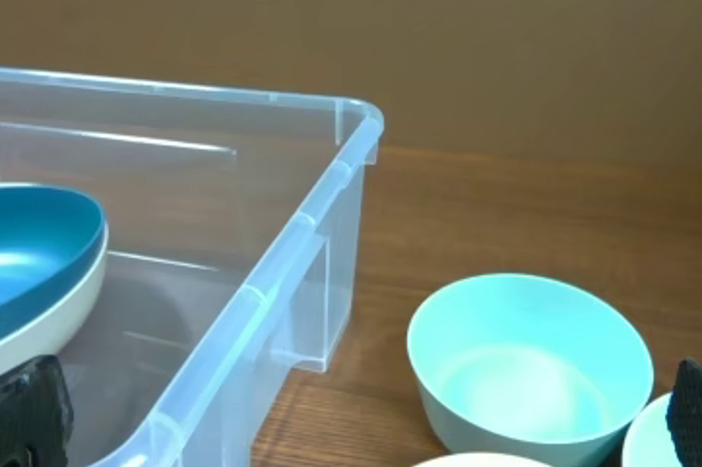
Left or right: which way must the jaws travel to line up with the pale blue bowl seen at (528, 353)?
right
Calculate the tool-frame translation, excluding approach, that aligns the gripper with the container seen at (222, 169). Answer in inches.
left: 4.2 in, down: 4.1 in
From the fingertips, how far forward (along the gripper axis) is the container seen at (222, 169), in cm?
approx. 29.4 cm
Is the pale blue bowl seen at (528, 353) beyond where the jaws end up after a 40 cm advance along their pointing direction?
no
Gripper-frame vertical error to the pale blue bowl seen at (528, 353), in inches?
down: 7.2 in
